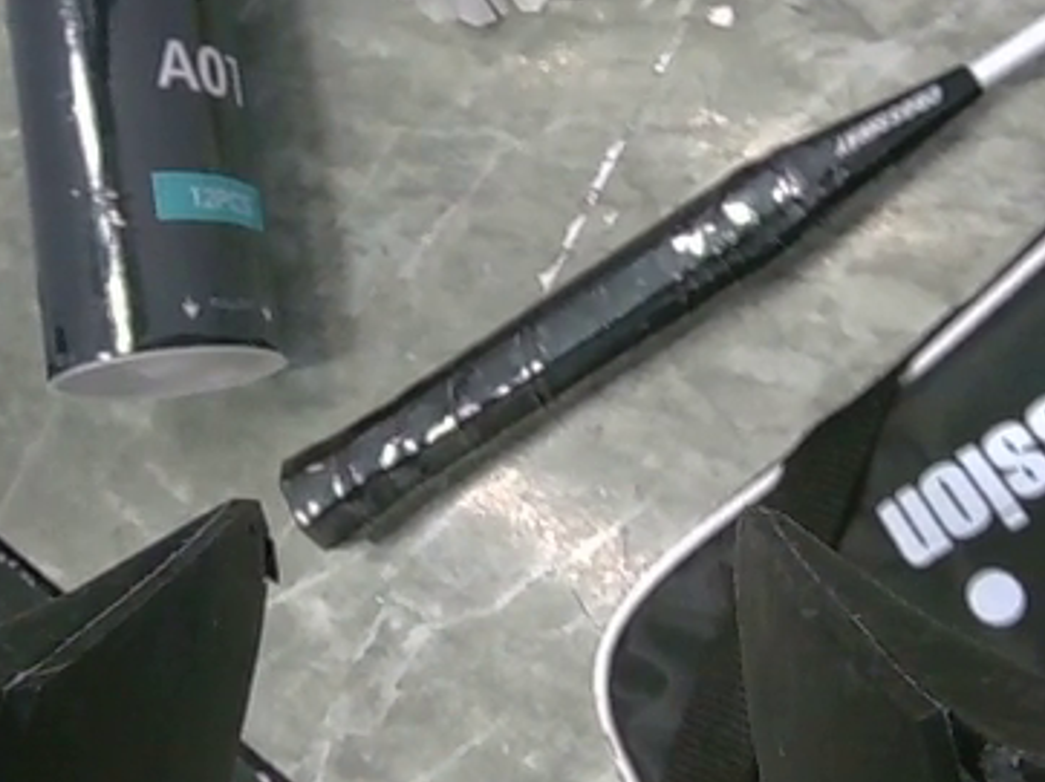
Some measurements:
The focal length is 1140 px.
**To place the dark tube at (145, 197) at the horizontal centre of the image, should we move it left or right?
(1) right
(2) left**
(1)

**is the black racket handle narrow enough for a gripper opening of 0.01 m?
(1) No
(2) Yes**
(1)

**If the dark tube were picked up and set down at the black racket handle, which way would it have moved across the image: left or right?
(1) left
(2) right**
(2)

